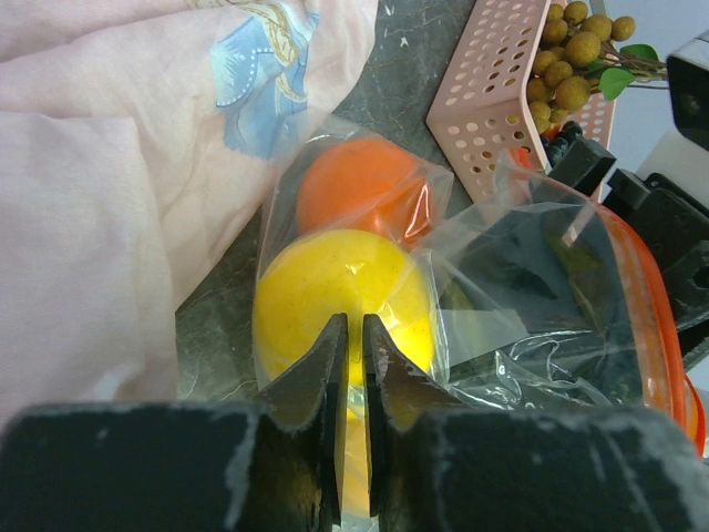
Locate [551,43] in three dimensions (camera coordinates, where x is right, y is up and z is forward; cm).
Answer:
(17.7, 20.6, 39.8)

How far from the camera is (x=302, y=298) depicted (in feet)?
0.539

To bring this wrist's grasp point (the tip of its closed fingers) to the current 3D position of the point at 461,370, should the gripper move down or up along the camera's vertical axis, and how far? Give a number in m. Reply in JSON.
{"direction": "down", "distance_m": 0.025}

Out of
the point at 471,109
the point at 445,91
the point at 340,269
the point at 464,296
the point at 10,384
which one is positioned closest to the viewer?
the point at 10,384

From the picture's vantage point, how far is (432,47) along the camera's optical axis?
0.357 metres

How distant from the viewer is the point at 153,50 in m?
0.154

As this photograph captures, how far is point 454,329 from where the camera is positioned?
18.9cm

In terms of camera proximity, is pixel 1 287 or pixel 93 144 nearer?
pixel 1 287

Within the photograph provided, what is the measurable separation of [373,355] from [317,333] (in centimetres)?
5.7

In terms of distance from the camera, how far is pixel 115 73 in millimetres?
146

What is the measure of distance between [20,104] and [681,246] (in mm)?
234

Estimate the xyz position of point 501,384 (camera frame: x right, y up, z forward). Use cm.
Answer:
(5.8, -4.9, 17.8)

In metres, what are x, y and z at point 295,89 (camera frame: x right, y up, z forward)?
(-0.036, 0.095, 0.232)

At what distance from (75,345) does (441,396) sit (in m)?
0.083

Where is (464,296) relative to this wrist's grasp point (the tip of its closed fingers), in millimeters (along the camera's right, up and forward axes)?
(49, 5, 46)

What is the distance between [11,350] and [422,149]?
30.4cm

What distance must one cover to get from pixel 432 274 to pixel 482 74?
208 millimetres

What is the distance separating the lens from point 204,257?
197 mm

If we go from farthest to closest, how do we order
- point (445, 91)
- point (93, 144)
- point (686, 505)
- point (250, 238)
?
point (445, 91) > point (250, 238) > point (93, 144) > point (686, 505)

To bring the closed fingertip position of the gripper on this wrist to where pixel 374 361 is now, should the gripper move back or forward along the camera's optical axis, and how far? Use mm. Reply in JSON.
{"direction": "back", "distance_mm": 49}

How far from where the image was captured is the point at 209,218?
0.194 m

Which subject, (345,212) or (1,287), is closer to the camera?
(1,287)

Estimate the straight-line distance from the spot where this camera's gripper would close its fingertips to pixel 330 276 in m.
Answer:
0.024

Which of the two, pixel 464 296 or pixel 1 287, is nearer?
pixel 1 287

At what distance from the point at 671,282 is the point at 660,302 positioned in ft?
0.038

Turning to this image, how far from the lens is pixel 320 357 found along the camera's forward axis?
103mm

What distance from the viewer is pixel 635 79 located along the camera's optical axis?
1.183 ft
